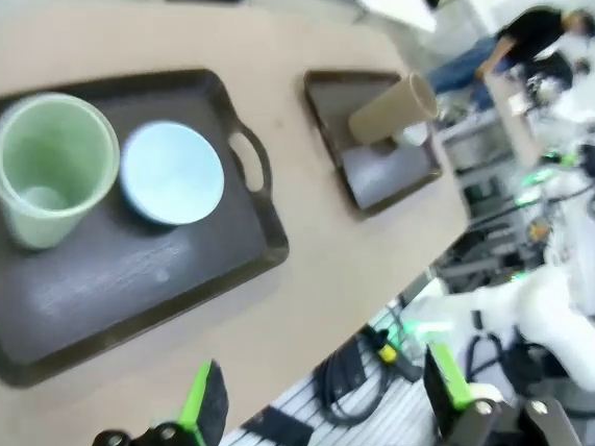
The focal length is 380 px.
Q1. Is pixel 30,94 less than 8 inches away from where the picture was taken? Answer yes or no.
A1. No

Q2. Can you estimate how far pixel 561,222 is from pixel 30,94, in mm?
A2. Roughly 2854 millimetres

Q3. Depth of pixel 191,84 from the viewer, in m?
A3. Roughly 0.483 metres

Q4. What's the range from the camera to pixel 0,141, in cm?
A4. Roughly 18.3 centimetres

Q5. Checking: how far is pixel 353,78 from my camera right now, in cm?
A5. Roughly 75.8 centimetres

